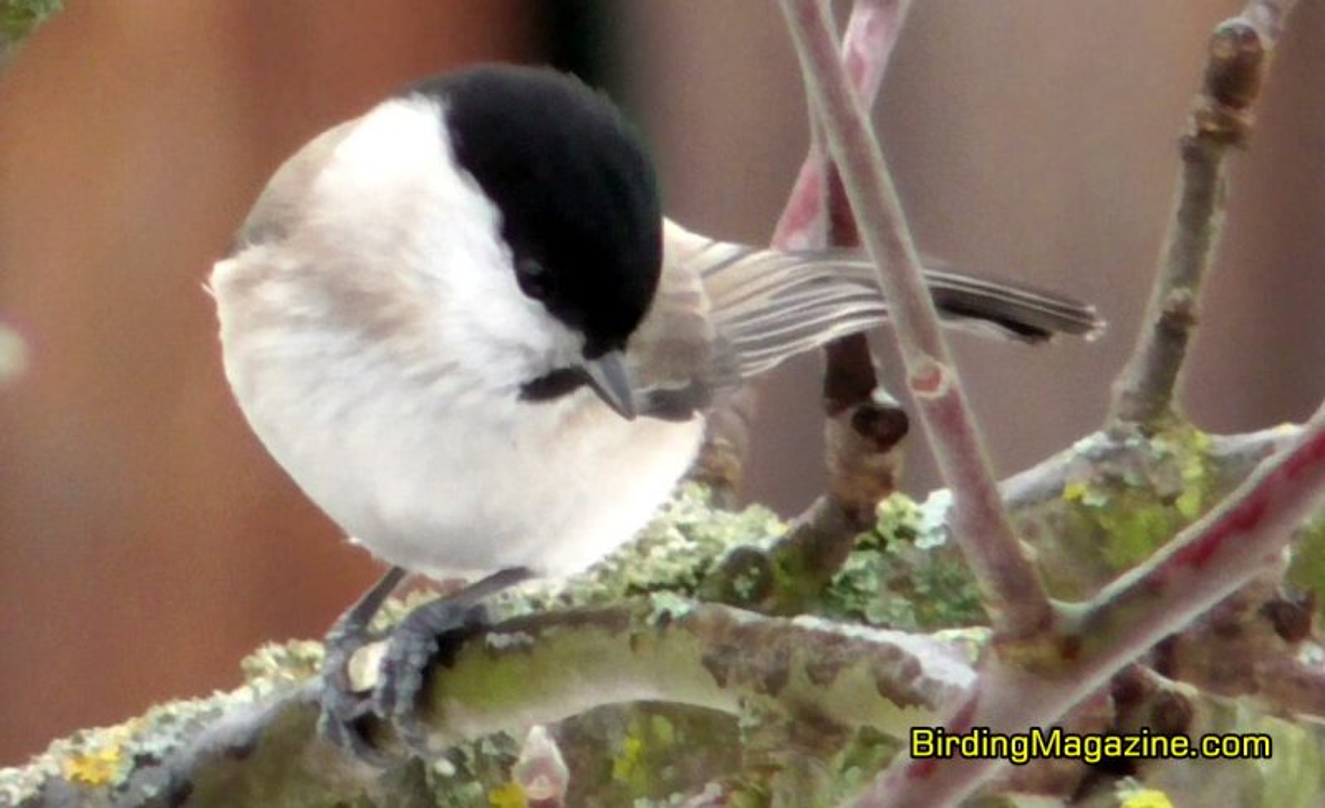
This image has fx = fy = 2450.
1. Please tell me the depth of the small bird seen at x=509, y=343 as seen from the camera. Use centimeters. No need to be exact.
27
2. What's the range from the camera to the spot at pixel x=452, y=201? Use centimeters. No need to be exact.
27
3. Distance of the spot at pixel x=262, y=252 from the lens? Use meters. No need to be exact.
0.29
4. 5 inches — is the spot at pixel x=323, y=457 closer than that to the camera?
nope
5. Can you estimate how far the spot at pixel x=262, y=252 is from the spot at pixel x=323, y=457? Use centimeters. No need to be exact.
3
